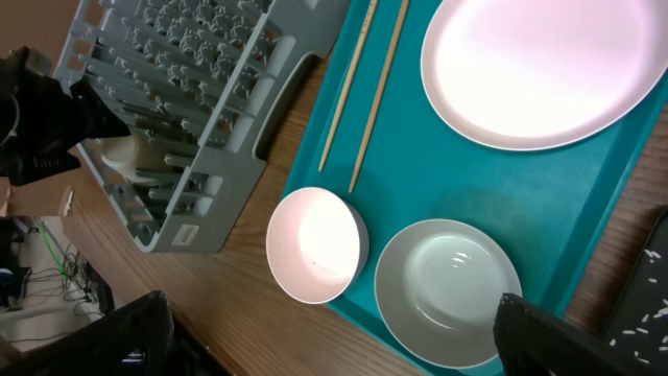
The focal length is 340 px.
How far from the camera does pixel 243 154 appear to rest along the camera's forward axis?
0.413 meters

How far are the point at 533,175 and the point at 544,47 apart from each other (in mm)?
115

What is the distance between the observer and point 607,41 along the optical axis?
0.275 m

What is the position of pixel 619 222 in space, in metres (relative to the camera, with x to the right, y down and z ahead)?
(0.224, 0.028, 0.260)

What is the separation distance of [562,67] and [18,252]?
3.732m

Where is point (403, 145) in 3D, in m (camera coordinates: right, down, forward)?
(0.077, -0.044, 0.361)

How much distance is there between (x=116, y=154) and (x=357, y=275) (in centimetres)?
34.7

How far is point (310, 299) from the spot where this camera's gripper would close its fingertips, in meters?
0.274

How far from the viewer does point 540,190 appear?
0.953ft

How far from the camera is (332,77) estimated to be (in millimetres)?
410

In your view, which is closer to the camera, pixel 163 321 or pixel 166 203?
pixel 163 321

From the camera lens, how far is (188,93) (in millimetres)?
549

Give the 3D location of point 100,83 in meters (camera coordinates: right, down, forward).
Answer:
(-0.429, -0.193, 0.626)

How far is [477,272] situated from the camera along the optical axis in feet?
1.000

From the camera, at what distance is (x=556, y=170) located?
0.937 feet

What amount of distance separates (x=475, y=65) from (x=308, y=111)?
202 mm

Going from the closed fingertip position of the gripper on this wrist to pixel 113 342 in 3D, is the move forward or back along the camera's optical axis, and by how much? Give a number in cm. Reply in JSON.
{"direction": "back", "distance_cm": 2.4}

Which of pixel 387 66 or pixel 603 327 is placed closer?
pixel 603 327

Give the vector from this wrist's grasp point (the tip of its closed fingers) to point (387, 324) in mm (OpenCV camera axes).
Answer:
(51, 89, 208)

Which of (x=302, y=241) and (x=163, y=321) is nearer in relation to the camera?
(x=163, y=321)

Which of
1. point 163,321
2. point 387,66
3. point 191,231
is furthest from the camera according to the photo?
point 191,231

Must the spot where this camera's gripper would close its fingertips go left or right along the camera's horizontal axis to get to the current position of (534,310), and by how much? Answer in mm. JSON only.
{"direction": "right", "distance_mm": 48}

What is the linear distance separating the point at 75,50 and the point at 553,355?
0.803 metres

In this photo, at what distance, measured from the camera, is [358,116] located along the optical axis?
0.394 m

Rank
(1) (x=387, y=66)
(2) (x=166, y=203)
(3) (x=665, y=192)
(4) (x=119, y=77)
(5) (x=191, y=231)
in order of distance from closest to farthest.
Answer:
(3) (x=665, y=192) < (1) (x=387, y=66) < (5) (x=191, y=231) < (2) (x=166, y=203) < (4) (x=119, y=77)

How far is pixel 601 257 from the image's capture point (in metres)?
0.263

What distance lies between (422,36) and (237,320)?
42.4 cm
